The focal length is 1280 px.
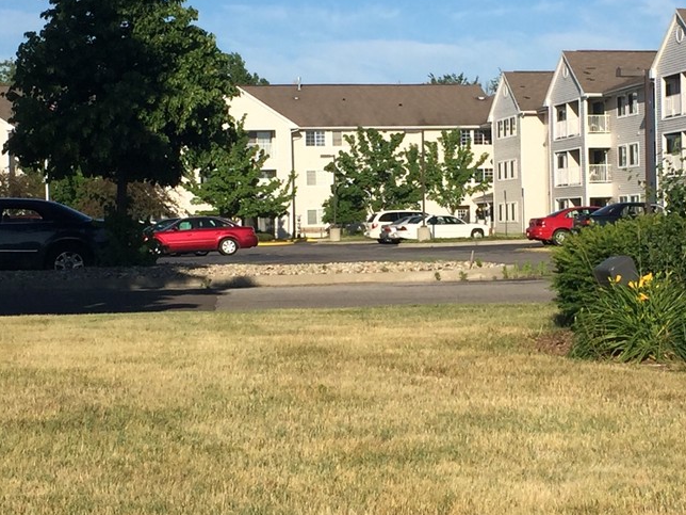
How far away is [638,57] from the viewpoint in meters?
77.6

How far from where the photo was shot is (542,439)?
771 centimetres

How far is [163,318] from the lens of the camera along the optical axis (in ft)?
56.8

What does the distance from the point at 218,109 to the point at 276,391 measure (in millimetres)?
20398

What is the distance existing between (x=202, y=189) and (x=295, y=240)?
22.6 feet

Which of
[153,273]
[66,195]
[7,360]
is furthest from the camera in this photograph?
[66,195]

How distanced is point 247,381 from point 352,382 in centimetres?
86

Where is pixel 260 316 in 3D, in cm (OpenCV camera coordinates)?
(-113, 80, 1766)

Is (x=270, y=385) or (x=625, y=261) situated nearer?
(x=270, y=385)

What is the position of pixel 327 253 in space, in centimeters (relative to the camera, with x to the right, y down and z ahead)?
(-60, -17, 5027)

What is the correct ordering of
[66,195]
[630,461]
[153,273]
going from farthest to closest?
[66,195] > [153,273] > [630,461]

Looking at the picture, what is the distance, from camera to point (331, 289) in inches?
937

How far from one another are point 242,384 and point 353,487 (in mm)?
3864

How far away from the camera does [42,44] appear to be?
92.3 ft

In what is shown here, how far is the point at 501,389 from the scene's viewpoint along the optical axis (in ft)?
32.2

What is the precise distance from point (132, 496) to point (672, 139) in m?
60.0

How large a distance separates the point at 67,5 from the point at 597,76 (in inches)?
2043

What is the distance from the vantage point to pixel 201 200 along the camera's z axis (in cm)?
8021

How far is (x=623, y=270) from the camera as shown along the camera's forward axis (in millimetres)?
12218

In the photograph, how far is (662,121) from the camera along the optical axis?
209 feet

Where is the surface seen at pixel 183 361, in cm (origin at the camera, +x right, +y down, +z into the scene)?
(-146, 96, 1188)

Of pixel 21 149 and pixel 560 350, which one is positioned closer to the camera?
pixel 560 350

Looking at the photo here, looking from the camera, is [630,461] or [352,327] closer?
[630,461]
